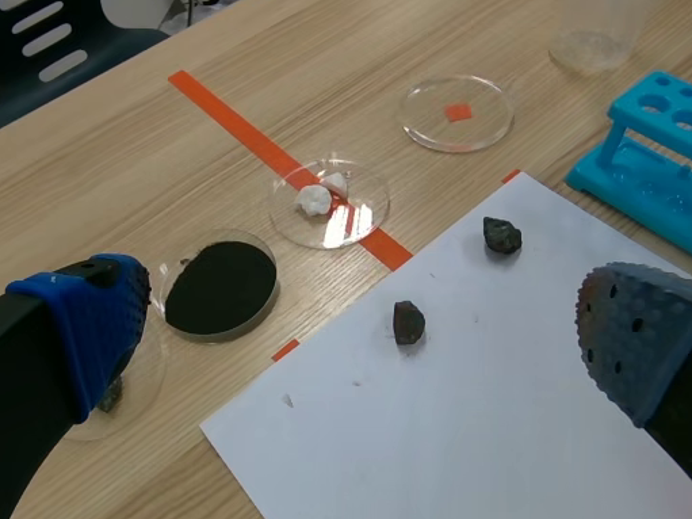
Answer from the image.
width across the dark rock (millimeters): 21
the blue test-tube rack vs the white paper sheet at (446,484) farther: blue test-tube rack
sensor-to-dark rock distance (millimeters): 324
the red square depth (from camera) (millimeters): 446
